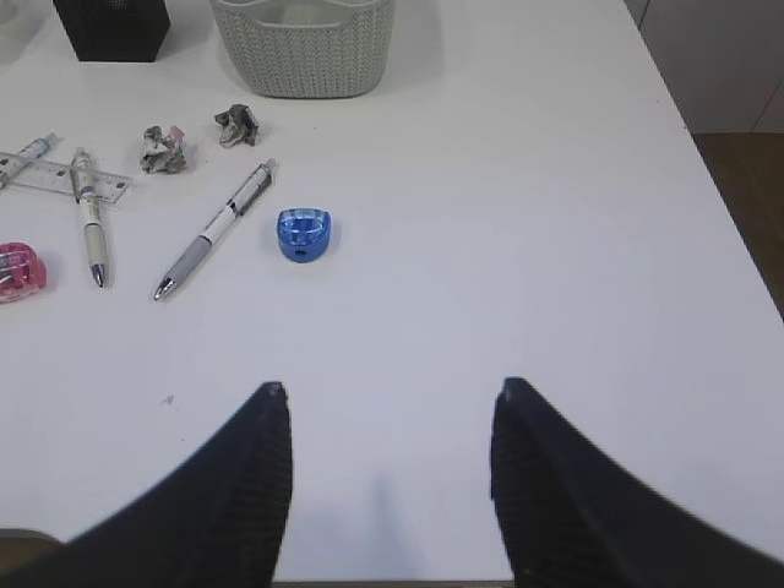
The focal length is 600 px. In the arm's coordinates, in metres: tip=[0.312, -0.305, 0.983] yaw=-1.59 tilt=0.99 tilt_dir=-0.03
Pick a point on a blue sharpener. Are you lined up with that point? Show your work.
Blue sharpener: at (303, 234)
Going straight down, the gripper lands at: (377, 553)
Error right in the picture ~ -0.050 m
Error up in the picture ~ 0.201 m
Picture right, in the arm's axes = (cos(yaw), sin(yaw)) = (cos(-1.59), sin(-1.59)) = (-0.019, -1.000)
Picture up, in the arm's axes = (-sin(yaw), cos(yaw)) = (1.000, -0.019)
Move = error right * picture right + error up * picture up = -0.050 * (-0.019, -1.000) + 0.201 * (1.000, -0.019) = (0.202, 0.046) m
Target = tip + move = (0.312, -0.305) + (0.202, 0.046) = (0.514, -0.259) m
Length of the move = sqrt(0.202**2 + 0.046**2) = 0.207 m
Lined up (within 0.02 m)? 0.207 >= 0.02, so no
